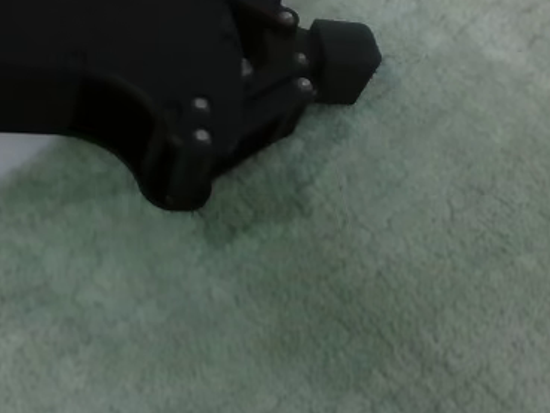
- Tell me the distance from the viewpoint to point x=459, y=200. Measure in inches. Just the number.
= 10.0
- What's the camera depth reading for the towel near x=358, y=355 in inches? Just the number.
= 9.1
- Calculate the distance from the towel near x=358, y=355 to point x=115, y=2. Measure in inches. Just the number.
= 4.2
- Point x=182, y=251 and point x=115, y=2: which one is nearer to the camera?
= point x=115, y=2
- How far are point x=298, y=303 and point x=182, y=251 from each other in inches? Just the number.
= 1.4
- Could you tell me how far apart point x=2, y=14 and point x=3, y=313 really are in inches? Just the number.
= 3.3
